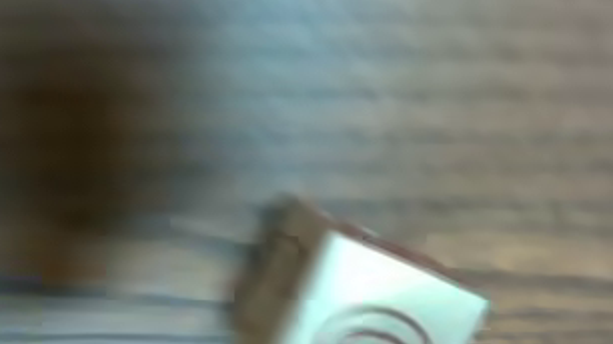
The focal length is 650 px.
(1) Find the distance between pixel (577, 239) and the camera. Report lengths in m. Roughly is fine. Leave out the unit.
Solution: 0.14
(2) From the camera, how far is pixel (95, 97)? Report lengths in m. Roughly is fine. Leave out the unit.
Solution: 0.11
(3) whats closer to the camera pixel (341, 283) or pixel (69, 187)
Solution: pixel (341, 283)
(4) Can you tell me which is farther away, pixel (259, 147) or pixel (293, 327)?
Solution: pixel (259, 147)
